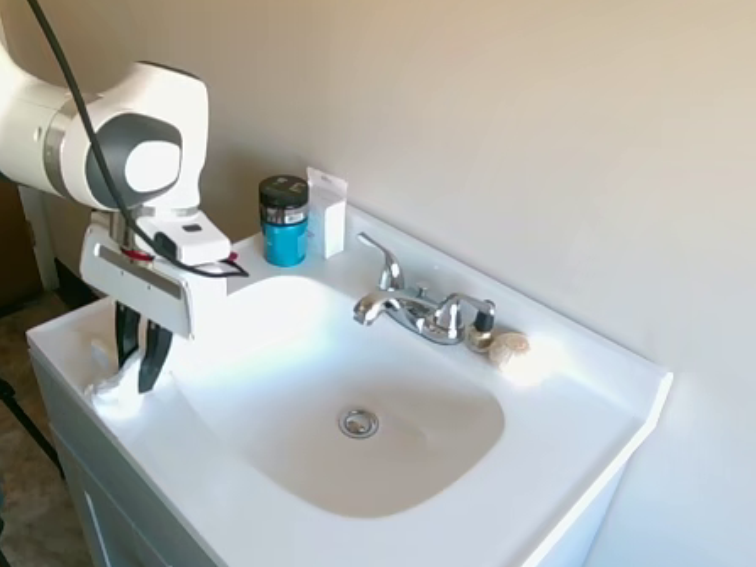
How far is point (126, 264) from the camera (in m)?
0.711
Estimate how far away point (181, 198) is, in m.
0.658
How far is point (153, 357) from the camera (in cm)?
71.6
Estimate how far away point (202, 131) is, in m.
0.651
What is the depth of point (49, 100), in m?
0.567
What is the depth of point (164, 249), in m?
0.640
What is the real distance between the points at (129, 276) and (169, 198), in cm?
11.0
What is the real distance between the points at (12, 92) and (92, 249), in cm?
20.9
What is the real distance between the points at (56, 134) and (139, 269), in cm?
18.7
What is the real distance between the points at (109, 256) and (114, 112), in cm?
21.8
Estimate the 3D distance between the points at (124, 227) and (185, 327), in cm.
11.5
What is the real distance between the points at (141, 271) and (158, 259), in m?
0.051
